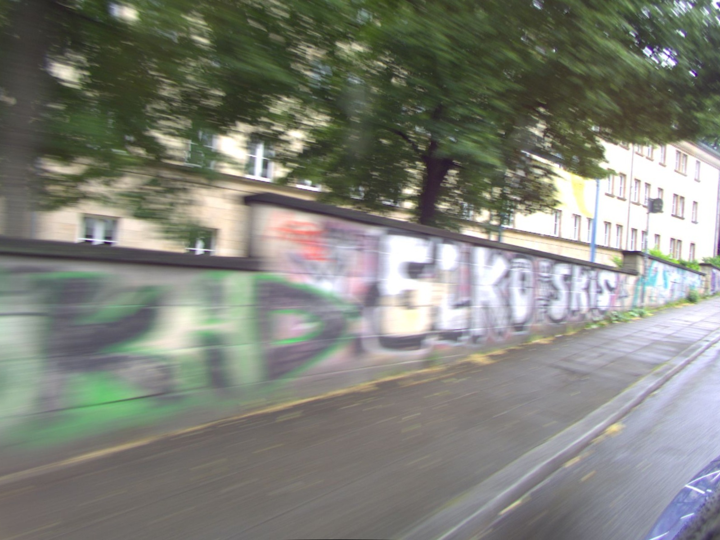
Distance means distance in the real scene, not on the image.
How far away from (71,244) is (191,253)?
802 millimetres

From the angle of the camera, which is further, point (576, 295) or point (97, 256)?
point (576, 295)

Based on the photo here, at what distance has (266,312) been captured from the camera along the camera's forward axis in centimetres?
383

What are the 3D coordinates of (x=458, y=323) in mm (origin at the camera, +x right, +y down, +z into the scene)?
(1311, 685, 6053)

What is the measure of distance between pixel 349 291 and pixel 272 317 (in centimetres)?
100

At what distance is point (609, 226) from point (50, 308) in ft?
126

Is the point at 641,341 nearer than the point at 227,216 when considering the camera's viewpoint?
Yes

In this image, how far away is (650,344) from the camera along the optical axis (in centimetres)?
815

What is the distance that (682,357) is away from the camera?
7315 millimetres

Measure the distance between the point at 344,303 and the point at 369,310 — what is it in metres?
0.37

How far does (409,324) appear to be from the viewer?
17.3 feet

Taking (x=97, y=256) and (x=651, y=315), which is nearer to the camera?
(x=97, y=256)

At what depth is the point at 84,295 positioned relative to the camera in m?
2.79

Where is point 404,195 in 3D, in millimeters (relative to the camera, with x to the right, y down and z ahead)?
(1105, -1827, 11325)

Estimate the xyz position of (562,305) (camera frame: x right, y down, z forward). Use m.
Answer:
(3.84, 0.65, 8.69)

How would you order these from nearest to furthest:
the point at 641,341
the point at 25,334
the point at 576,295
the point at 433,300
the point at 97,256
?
the point at 25,334, the point at 97,256, the point at 433,300, the point at 641,341, the point at 576,295

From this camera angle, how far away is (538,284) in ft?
25.9

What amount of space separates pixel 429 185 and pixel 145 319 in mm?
5706

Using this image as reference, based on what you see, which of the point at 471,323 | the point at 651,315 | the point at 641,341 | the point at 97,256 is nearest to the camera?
the point at 97,256

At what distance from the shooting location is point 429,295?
18.2 feet

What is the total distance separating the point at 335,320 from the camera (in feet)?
14.4

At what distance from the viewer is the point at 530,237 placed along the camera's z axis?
1114 inches

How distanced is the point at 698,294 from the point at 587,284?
1194 centimetres
